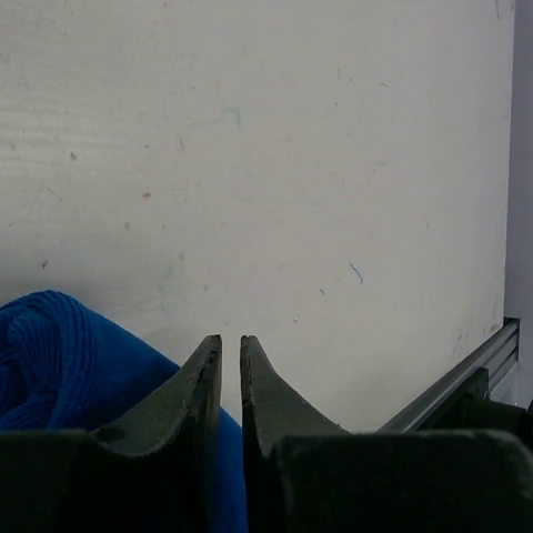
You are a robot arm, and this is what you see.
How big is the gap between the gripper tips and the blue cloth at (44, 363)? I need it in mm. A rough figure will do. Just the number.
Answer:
58
